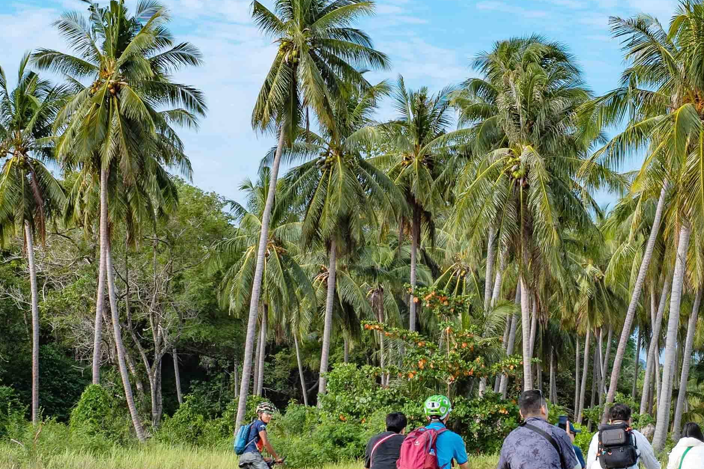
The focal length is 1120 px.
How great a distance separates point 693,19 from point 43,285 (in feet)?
95.2

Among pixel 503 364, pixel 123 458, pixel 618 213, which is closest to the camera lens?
pixel 123 458

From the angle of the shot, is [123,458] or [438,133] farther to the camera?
[438,133]

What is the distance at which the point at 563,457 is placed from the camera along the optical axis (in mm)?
7761

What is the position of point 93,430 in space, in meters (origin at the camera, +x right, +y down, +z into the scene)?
(-7.32, 5.56, 31.68)

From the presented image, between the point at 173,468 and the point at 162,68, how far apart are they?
1893 centimetres

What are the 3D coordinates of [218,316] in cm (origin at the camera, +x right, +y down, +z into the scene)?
(-604, 370, 5054)

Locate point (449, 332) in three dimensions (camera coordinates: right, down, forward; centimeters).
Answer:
(280, 281, 3192)

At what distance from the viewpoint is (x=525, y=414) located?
315 inches

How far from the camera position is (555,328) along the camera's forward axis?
55.2 meters

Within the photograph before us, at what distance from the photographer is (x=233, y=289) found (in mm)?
46548

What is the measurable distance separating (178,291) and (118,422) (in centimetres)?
1348

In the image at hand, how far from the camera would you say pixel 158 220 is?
40.0 meters

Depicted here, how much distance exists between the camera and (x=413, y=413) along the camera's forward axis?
30.0m

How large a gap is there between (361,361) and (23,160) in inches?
770

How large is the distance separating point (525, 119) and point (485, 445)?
384 inches

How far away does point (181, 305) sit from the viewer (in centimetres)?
4830

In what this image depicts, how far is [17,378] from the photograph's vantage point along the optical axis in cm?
4672

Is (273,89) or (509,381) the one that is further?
(509,381)

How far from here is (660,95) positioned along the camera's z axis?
29207mm

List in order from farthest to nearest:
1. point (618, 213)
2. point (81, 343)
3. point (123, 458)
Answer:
1. point (81, 343)
2. point (618, 213)
3. point (123, 458)

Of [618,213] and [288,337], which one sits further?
[288,337]

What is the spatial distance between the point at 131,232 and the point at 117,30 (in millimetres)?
6950
